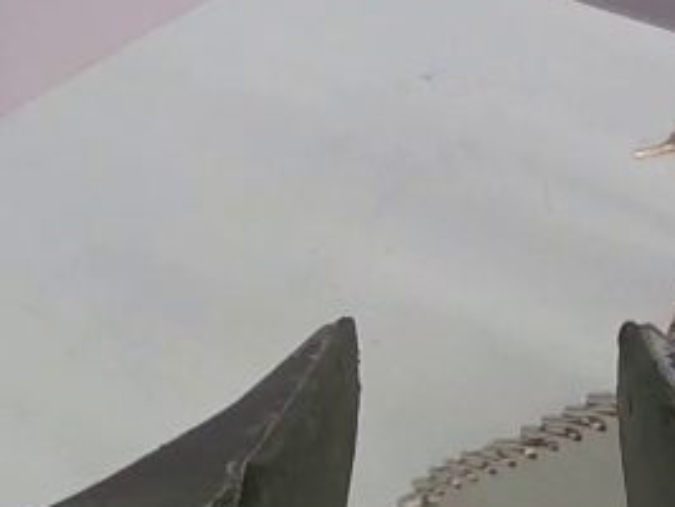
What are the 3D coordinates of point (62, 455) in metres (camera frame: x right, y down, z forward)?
(-0.139, 0.103, 0.541)

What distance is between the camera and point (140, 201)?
688 millimetres

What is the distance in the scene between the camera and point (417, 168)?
68.6 centimetres

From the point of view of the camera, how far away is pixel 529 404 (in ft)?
1.731

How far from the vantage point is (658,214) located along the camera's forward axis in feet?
2.054

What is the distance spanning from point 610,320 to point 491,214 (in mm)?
117

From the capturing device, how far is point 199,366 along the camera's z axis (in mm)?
575

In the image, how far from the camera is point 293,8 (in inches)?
33.85

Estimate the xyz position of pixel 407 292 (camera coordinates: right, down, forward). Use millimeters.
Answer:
(43, 23, 599)

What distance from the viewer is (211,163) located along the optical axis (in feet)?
2.335

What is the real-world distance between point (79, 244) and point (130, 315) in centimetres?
7.8

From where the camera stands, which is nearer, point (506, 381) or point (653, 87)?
point (506, 381)

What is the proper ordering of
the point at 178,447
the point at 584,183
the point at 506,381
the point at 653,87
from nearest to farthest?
1. the point at 178,447
2. the point at 506,381
3. the point at 584,183
4. the point at 653,87

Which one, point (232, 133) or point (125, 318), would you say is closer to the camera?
point (125, 318)

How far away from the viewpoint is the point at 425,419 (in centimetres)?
52.9

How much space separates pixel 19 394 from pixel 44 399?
15 mm

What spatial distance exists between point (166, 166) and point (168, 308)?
5.50 inches

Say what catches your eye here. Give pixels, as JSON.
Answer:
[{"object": "silver coil", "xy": [513, 460]}]
